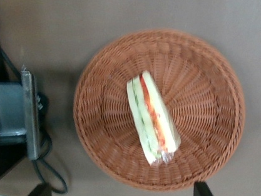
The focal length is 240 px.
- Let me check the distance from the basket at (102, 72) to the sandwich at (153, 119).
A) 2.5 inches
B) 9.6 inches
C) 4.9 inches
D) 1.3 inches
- C
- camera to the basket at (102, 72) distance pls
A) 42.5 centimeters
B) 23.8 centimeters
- A
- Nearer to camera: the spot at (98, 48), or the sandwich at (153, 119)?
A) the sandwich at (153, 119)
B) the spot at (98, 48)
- A
